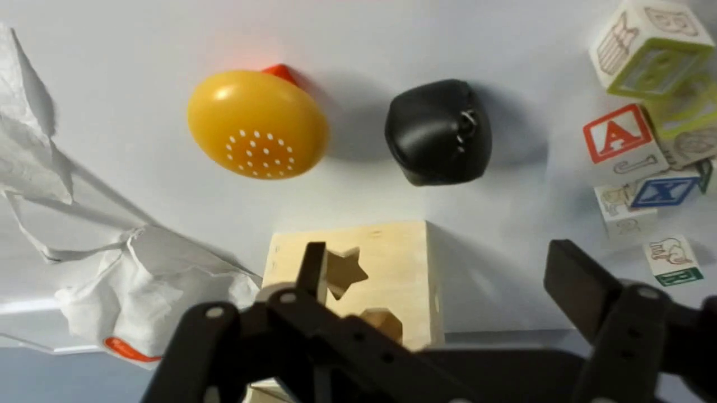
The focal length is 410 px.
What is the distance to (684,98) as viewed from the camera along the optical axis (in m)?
0.213

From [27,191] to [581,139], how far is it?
0.411m

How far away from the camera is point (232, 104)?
0.190m

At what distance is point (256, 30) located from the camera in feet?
0.689

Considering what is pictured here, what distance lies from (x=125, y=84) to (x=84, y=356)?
707mm

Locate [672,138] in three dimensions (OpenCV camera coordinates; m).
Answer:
(0.159, -0.033, 0.210)

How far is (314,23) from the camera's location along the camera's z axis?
20.5 cm

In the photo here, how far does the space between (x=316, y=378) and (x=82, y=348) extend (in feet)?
2.730

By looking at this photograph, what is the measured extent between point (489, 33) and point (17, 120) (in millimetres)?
298

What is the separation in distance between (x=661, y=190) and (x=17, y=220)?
0.507 metres

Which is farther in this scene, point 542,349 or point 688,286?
point 688,286

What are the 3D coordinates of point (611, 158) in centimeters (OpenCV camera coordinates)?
(13.8, -2.5, 22.6)

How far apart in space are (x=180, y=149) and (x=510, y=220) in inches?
10.20

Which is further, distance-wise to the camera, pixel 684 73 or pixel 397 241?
pixel 397 241

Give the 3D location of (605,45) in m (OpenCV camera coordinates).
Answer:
(0.114, -0.074, 0.192)

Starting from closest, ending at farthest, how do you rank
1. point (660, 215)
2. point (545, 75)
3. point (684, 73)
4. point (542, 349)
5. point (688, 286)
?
point (542, 349) → point (684, 73) → point (545, 75) → point (660, 215) → point (688, 286)

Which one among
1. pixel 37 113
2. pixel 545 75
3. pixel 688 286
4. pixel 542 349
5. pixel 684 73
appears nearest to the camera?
pixel 542 349

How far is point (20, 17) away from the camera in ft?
0.699

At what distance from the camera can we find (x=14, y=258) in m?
0.461

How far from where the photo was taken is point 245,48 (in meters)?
0.219

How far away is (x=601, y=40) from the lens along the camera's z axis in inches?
7.71

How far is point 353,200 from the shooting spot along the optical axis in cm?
32.7

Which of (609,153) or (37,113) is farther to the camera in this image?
(37,113)
